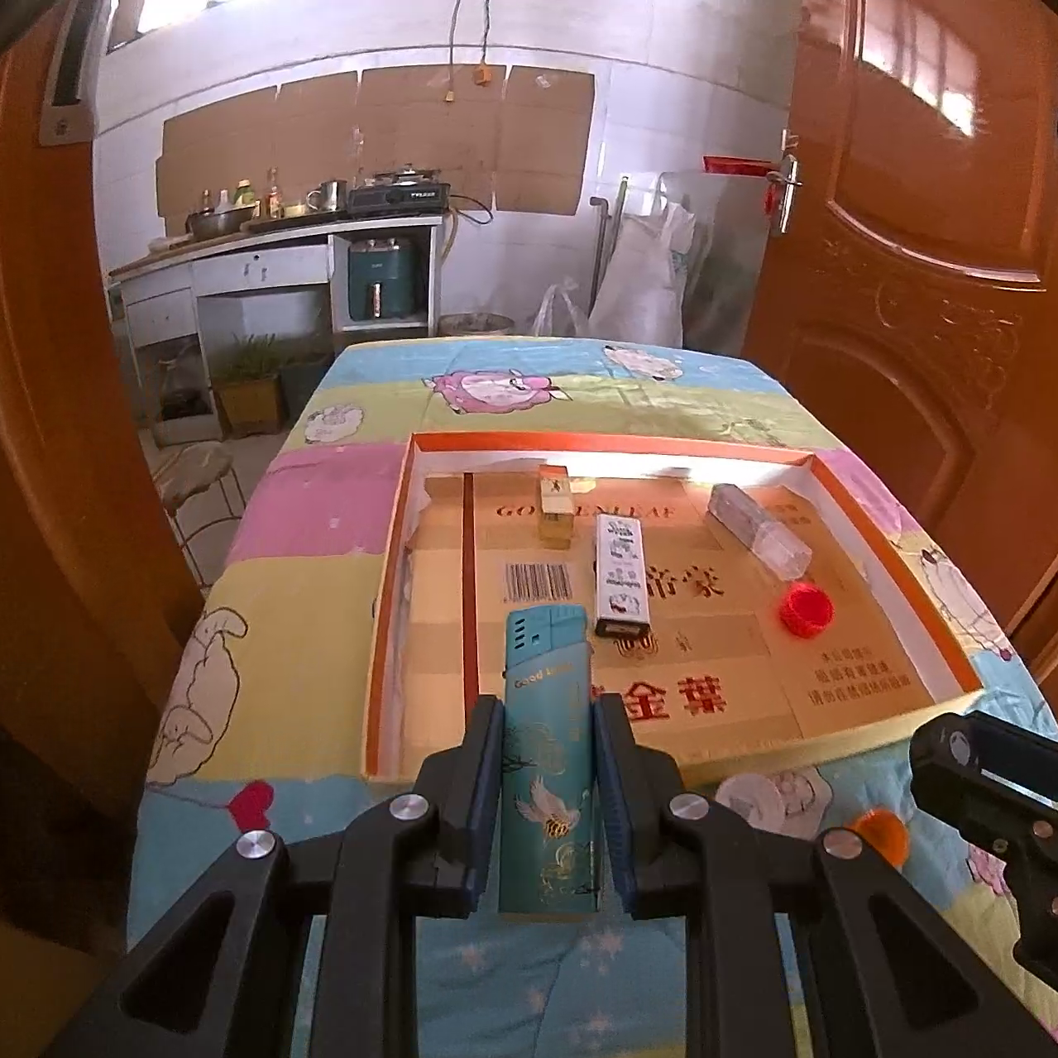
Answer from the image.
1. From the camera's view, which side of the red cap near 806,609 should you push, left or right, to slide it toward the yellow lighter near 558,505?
Right.
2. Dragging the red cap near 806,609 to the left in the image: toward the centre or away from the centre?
Toward the centre.
